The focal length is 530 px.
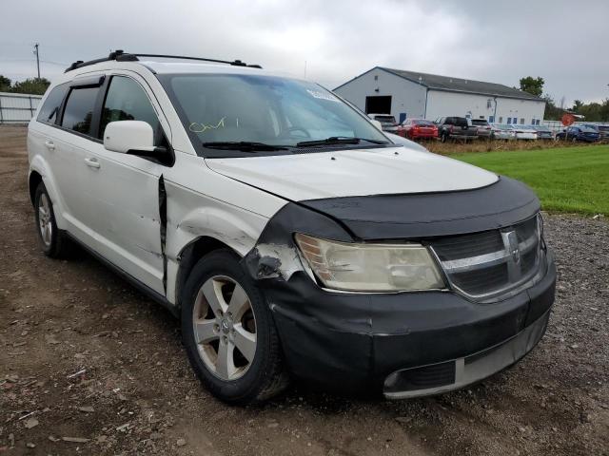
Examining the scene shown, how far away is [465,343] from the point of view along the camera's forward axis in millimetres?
2184

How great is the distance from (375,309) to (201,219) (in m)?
1.06

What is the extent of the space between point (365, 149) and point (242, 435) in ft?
6.14

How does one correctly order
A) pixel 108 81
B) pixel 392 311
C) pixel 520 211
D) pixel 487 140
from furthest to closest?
pixel 487 140 > pixel 108 81 > pixel 520 211 > pixel 392 311

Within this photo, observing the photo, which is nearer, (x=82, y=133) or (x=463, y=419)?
(x=463, y=419)

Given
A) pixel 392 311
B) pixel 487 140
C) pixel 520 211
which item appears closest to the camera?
pixel 392 311

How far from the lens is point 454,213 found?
227 cm

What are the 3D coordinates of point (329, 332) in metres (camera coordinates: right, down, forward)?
(0.10, 0.42, 2.11)

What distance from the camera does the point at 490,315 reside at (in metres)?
2.23

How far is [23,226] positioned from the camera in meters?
6.63

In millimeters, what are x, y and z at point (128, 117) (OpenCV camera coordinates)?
(-1193, -754, 3578)

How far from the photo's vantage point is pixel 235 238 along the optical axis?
8.07 feet

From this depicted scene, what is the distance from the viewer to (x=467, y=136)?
97.0 ft

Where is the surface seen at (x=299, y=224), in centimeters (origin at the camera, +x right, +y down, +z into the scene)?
(-2, -1, 220)

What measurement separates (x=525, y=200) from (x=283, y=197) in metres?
1.28

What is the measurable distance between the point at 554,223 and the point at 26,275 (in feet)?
20.8

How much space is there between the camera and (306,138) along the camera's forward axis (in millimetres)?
3391

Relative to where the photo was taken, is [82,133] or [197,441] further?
[82,133]

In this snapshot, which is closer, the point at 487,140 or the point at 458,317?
the point at 458,317

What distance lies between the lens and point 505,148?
23938mm

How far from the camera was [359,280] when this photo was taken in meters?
2.15

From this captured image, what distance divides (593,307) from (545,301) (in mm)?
1875

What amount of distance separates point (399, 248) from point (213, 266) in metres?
0.96
